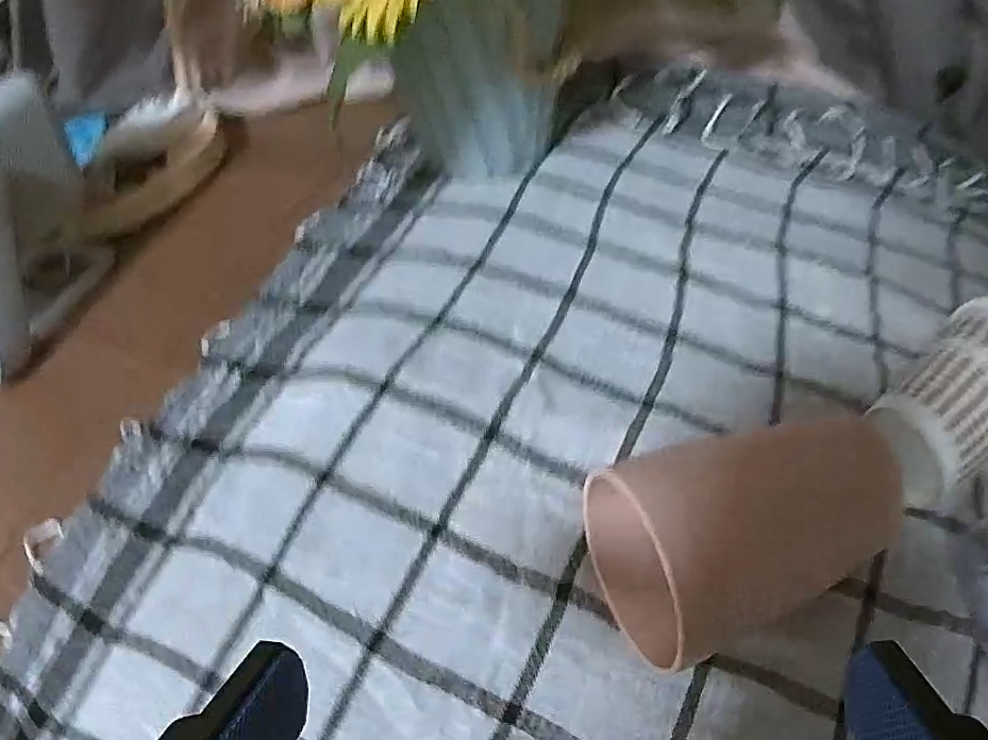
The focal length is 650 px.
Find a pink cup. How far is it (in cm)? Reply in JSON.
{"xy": [743, 538], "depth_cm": 19.7}
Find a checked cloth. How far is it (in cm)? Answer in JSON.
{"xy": [478, 421], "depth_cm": 30.0}
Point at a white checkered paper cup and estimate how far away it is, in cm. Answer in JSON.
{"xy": [977, 389], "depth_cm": 24.1}
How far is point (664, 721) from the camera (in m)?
0.22
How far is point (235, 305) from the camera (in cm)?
36.5
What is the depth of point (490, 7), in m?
0.31
